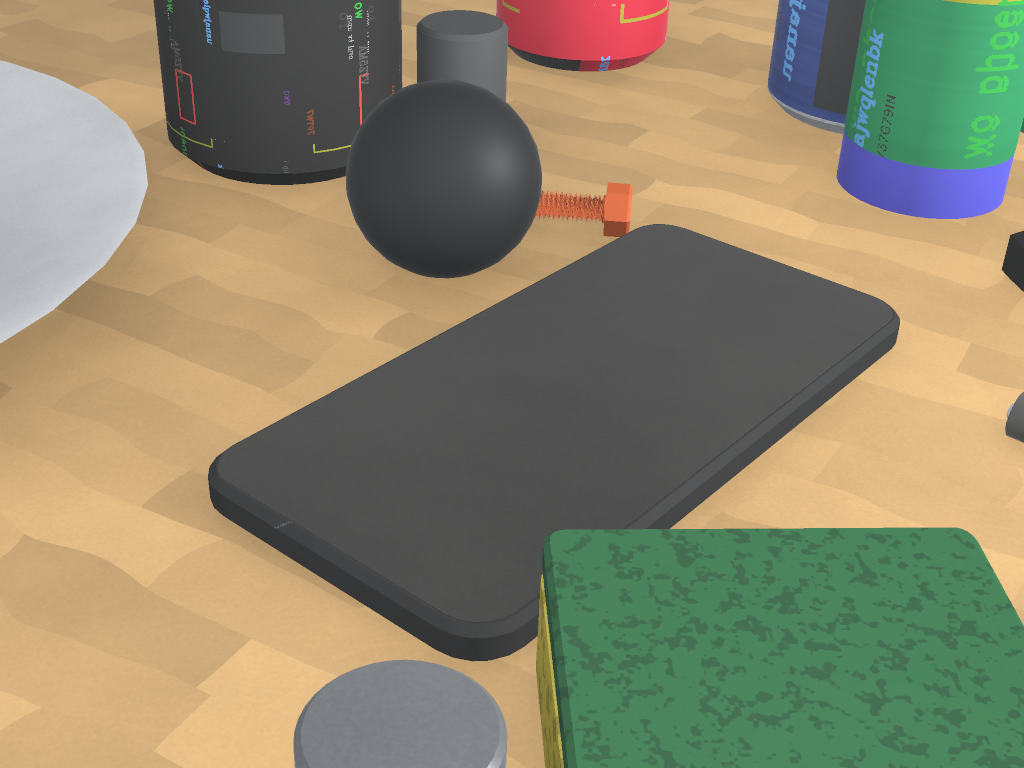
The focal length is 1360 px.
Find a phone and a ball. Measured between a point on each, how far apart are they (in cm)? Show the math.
Phone: at (548, 429), depth ≈ 27.2 cm
Ball: at (443, 178), depth ≈ 31.1 cm
Gap in the image plane ≈ 6.1 cm
Depth gap = 31.1 - 27.2 = 3.9 cm
Total distance = √(gap in the image plane² + depth gap²) = √(6.1² + 3.9²) = 7.2 cm
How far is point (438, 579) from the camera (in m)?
0.232
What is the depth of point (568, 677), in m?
0.184
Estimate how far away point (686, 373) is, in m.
0.292
